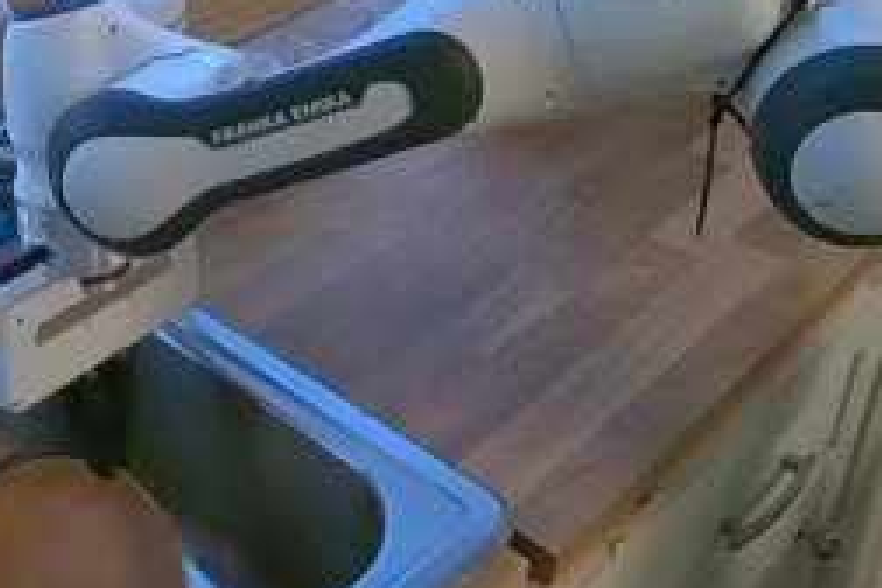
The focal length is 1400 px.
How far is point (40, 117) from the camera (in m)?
0.893
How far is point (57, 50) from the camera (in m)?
0.881
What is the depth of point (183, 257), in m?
1.027
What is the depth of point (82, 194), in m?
0.799
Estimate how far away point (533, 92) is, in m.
0.768
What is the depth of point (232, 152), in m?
0.778
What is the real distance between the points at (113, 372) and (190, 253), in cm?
10.3
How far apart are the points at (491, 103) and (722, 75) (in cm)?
13.0
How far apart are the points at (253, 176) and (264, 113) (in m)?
0.037
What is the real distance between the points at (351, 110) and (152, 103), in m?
0.116
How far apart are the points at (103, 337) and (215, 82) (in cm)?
21.9
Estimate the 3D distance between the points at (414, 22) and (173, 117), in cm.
14.3
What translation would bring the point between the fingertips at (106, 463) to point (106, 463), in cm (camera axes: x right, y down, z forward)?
0.2, -0.4, -1.6
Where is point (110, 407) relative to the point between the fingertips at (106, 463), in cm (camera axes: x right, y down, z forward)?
0.4, -4.5, -1.9
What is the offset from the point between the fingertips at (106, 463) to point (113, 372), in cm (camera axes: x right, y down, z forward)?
0.7, -7.1, -2.6
